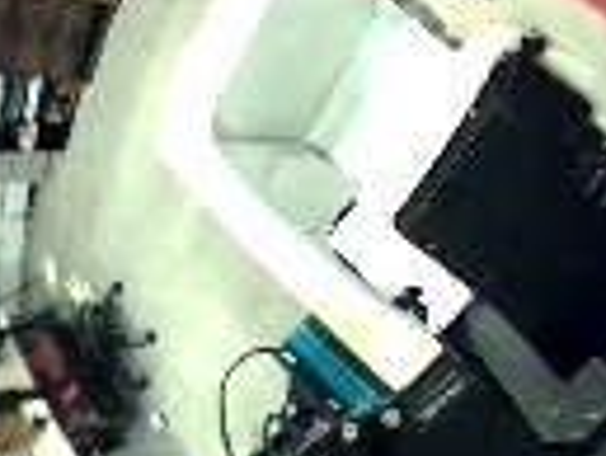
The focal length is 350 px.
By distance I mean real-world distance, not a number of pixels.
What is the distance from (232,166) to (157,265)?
172.1cm

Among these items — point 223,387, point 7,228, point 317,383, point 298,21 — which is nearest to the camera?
point 298,21

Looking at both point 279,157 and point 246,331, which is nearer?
point 279,157

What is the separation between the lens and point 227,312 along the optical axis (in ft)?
5.17

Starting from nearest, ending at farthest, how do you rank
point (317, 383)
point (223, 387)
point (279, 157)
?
point (279, 157) < point (317, 383) < point (223, 387)

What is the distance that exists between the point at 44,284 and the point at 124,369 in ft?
4.74

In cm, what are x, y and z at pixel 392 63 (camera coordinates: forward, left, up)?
(31.6, -9.1, 15.7)

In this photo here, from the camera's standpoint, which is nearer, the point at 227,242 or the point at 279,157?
the point at 279,157

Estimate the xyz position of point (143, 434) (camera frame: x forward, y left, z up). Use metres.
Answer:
(2.216, 1.073, -1.524)

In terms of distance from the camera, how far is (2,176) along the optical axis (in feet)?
6.83

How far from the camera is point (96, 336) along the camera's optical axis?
2.12 metres

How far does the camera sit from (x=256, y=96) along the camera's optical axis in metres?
0.27

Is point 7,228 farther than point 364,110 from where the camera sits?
Yes

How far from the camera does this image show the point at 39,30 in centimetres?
146.6

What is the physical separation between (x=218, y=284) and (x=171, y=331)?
1.687 ft

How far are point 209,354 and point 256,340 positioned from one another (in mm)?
344

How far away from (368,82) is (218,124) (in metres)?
0.16

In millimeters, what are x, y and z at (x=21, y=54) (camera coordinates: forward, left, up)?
(1466, 1624, 948)

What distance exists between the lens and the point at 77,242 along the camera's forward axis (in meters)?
2.30

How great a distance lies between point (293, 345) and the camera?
53.4 centimetres

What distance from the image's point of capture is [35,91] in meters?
1.78

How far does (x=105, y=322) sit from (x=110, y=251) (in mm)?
514

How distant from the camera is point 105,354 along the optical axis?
216.1 centimetres
